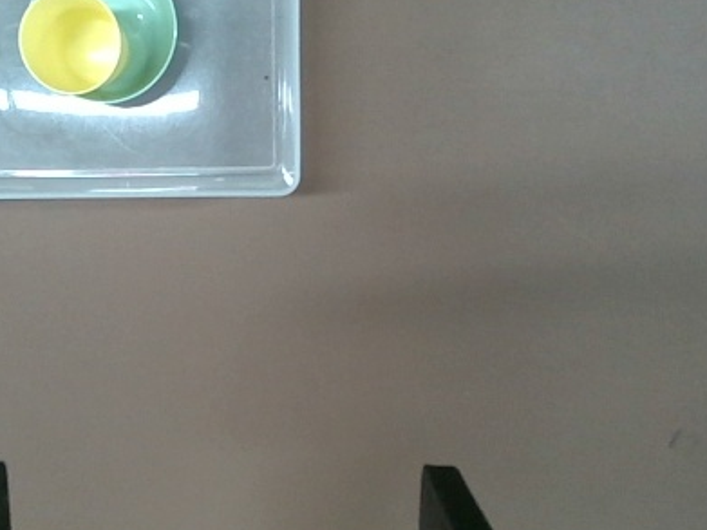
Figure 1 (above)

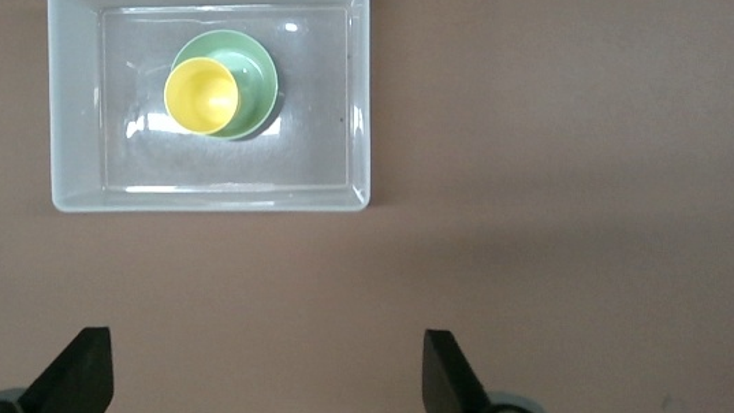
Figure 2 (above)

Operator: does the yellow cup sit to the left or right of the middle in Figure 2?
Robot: left
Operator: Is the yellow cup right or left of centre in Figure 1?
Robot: left
